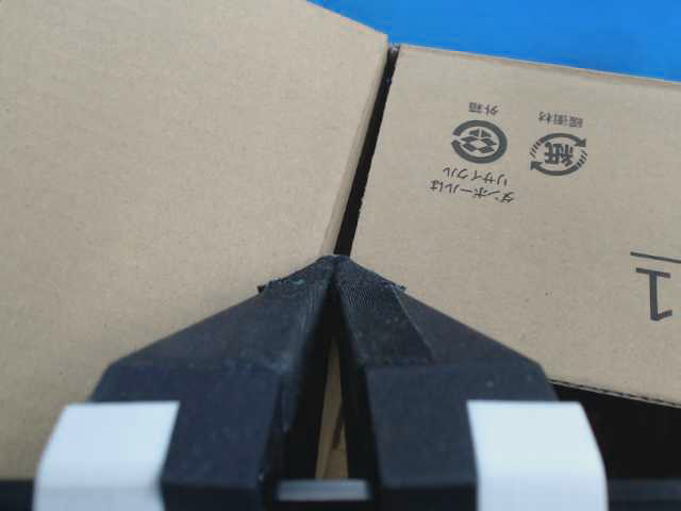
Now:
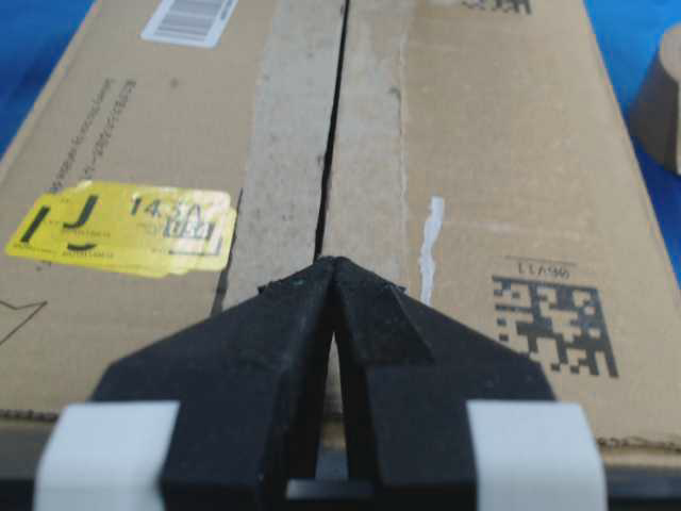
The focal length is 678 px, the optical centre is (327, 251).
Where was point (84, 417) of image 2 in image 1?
on the gripper
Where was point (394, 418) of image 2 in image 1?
on the gripper
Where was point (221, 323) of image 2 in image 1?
on the gripper
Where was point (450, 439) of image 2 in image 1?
on the gripper
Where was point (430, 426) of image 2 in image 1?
on the gripper
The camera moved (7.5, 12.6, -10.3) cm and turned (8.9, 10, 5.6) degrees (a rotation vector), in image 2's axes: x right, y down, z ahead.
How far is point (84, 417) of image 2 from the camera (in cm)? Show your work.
Match in image 1: it moves with the camera, so can't triangulate
Depth ≈ 6.9 cm
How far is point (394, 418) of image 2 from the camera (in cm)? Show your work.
Match in image 1: it moves with the camera, so can't triangulate
Depth ≈ 7.1 cm
